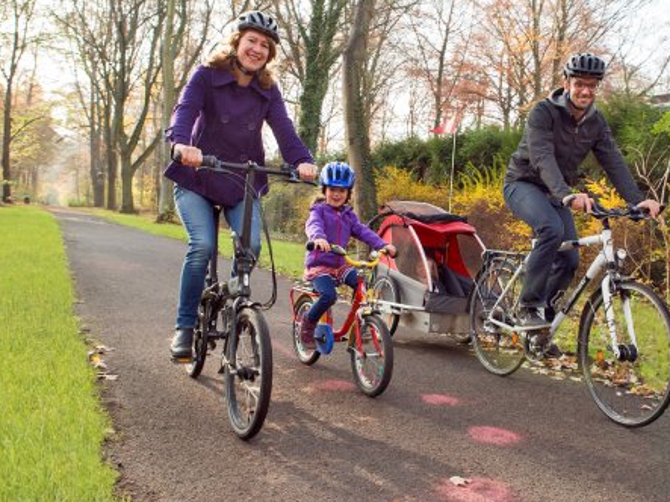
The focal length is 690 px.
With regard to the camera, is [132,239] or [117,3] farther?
[117,3]

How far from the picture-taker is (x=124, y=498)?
9.97 feet

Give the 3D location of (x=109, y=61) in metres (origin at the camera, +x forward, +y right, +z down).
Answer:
(36.84, -11.46, -9.71)

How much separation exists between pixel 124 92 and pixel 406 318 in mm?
33211

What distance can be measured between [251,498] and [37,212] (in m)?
27.6

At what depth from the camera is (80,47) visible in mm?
37664

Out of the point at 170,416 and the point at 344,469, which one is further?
the point at 170,416

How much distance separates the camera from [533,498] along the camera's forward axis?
3.20 metres

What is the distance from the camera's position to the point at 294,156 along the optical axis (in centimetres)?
480

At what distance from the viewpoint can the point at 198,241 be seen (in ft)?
15.0

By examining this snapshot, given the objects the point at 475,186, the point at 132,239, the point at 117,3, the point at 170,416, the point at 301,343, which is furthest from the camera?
the point at 117,3

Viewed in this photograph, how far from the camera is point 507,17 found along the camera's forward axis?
3359cm

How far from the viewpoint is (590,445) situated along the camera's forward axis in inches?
156

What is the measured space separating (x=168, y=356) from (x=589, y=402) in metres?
3.33

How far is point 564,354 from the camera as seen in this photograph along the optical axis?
6.12 m

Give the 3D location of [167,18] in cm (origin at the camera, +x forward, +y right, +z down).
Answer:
(2581, -600, -837)

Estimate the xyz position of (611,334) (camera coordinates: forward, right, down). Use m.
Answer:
(4.41, 1.82, 0.55)

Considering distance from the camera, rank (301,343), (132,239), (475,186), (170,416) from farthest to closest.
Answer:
(132,239)
(475,186)
(301,343)
(170,416)

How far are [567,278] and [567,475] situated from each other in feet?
6.32

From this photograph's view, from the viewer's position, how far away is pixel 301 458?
365cm

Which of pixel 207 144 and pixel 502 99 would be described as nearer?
pixel 207 144

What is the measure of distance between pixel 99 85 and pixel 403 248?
120 feet

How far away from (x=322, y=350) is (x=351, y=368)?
0.39 meters
